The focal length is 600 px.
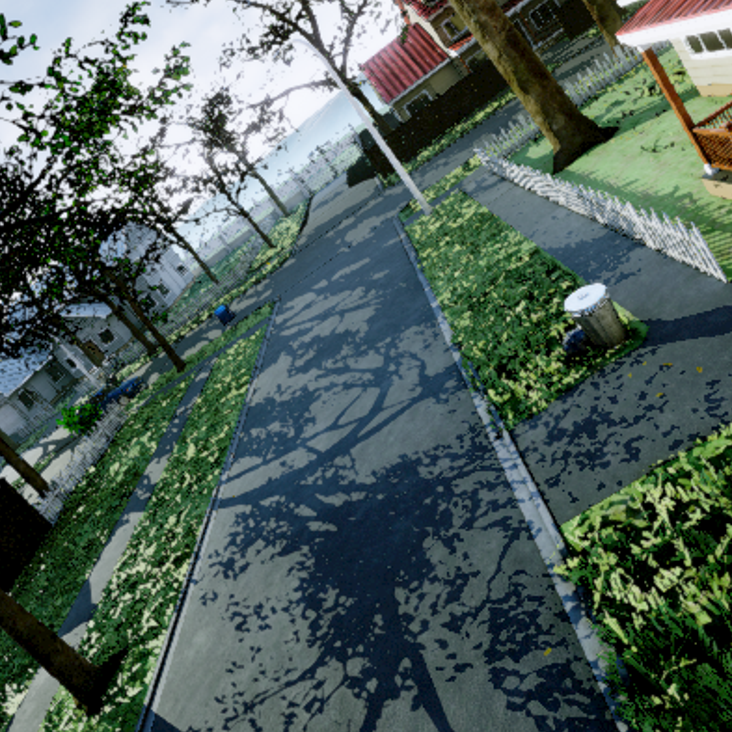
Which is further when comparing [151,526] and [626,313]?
[151,526]

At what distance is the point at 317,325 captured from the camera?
21.2 m

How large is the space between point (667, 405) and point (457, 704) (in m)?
4.47

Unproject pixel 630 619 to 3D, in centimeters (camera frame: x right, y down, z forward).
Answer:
(256, 244, 660)

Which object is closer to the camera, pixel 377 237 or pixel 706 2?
pixel 706 2

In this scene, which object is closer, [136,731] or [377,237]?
[136,731]

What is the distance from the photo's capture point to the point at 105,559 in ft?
51.5

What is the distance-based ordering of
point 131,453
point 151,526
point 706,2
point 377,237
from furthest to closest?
point 377,237, point 131,453, point 151,526, point 706,2

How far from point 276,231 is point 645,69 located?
114ft

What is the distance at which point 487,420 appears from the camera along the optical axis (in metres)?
10.7

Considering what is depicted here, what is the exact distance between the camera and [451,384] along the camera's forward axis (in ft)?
40.4

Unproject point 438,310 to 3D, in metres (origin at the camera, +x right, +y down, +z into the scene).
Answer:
(1.82, -1.52, 15.70)

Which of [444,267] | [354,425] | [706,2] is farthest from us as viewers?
[444,267]

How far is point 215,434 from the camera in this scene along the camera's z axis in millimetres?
18402

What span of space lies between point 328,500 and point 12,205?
25.0 ft

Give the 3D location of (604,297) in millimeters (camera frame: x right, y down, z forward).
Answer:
(3533, -1094, 9346)

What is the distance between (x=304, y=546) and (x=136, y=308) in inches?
803

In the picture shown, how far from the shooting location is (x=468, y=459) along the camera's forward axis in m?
10.1

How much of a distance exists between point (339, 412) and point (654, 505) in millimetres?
8022

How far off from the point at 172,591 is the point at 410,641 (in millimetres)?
6426

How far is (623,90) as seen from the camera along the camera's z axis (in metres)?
20.3

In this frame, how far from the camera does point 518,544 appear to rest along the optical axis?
26.8ft

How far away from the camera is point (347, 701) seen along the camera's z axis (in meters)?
7.85
